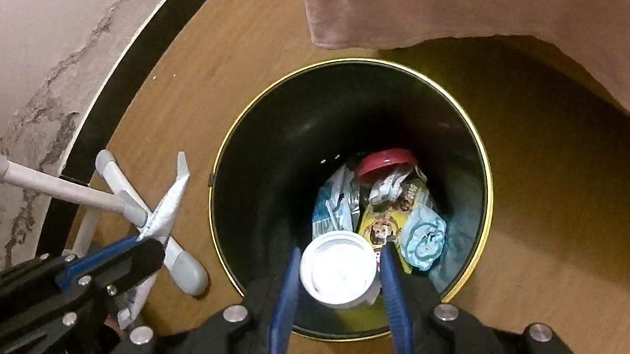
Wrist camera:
(1) Were both items moved onto the same ray from the camera without changing their distances, which would be the occluded one, the round white plastic cap @ (338, 274) or the red lid?
A. the round white plastic cap B. the red lid
Solution: B.
(2) Which of the round white plastic cap @ (338, 274) or the red lid could a straight wire from the camera reach only using the longer length?
A. the round white plastic cap B. the red lid
Solution: B.
